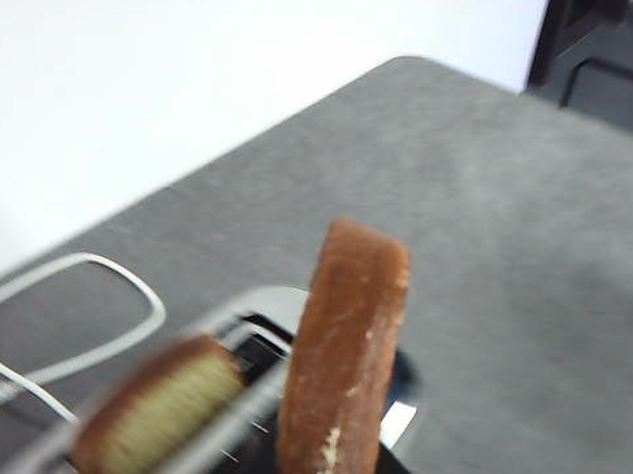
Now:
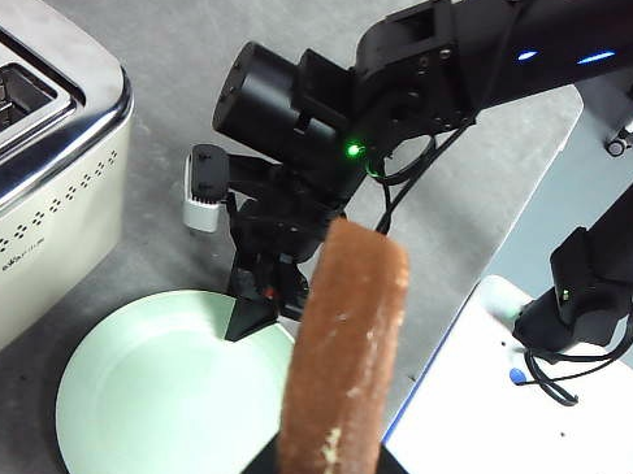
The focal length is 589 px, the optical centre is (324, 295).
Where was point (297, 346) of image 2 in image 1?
moved
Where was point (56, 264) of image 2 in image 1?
out of view
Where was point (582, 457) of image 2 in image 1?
out of view
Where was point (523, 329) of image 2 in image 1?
out of view
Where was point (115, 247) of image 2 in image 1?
out of view
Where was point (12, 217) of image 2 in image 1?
out of view
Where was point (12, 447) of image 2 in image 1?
out of view
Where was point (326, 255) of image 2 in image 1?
moved
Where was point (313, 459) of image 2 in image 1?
moved
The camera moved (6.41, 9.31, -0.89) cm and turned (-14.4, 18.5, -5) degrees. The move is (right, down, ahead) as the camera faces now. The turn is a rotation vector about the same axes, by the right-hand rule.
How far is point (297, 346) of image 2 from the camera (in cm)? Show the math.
Match in image 1: it moved, so can't triangulate
Depth ~ 8.7 cm
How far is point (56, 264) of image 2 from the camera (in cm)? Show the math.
Match in image 1: out of view, so can't triangulate
Depth ~ 41.9 cm
